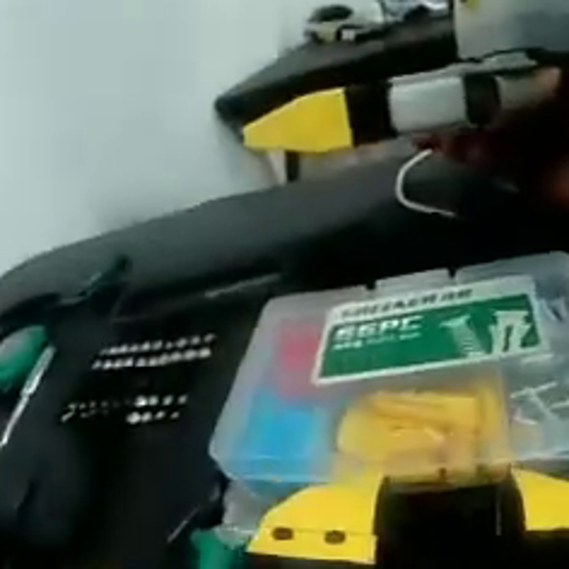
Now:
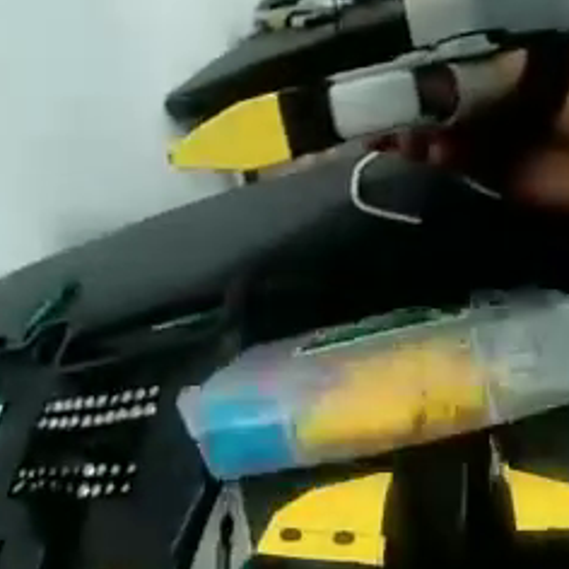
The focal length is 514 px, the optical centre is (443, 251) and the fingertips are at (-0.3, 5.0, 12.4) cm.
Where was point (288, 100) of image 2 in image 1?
[352, 94]
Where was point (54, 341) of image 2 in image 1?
[109, 297]
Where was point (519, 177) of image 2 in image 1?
[548, 179]
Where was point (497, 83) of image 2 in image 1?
[534, 95]
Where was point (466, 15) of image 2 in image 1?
[509, 34]
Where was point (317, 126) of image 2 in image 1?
[376, 120]
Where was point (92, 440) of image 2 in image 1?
[145, 378]
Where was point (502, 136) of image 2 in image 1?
[535, 142]
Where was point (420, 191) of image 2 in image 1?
[458, 190]
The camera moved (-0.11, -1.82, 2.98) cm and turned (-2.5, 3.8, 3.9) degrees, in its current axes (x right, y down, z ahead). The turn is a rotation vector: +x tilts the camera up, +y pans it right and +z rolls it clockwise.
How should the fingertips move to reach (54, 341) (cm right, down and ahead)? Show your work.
In image 1: (109, 297)
Lens distortion: too large to triangulate
Estimated depth ≈ 21.7 cm
Right of the camera ≈ -21.2 cm
Down from the camera ≈ 4.9 cm
Offset = (right, down, depth) - fingertips = (-21.2, 4.9, 21.7) - (-0.3, 5.0, 12.4) = (-20.9, -0.1, 9.3) cm
If I closed now, would that point be between the fingertips? no
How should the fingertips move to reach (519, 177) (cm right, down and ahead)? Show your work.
In image 1: (548, 179)
Lens distortion: small
Without the rotation = (548, 179) rotated by (2.5, -3.8, -3.9) degrees = (508, 151)
Parallax in y = 151 - 177 = -26 px
Pixels from centre = 151 - 251 = -100 px
Depth = (focal length * move down - pixels from centre * move ahead) / parallax = (514 * (-1.82) - (-100) * 2.98) / (-26) = (-935.48 - (-298)) / (-26) = -637.48 / (-26) = 24.5 cm
Right of the camera = (x - centre x) * depth / focal length = (519 - 443) * 24.5 / 514 = 3.6 cm
Down from the camera = (y - centre y) * depth / focal length = (177 - 251) * 24.5 / 514 = -3.5 cm
Offset = (right, down, depth) - fingertips = (3.6, -3.5, 24.5) - (-0.3, 5.0, 12.4) = (3.9, -8.5, 12.1) cm
If I closed now, would that point be between the fingertips? no
